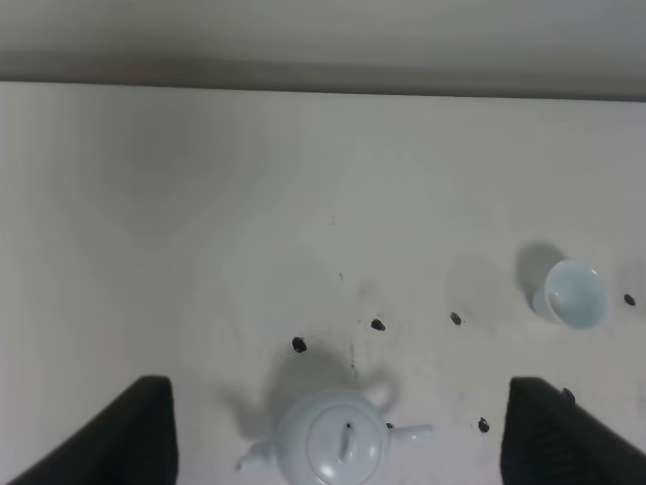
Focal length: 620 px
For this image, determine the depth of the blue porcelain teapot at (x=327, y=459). Estimated at 37.2 cm.
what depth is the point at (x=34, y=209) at 43.5 cm.
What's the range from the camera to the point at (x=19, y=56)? Maybe 49.6 cm.
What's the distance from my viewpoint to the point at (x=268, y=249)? 47.6 cm or so.
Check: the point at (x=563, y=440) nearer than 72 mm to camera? no
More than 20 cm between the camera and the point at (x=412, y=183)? yes
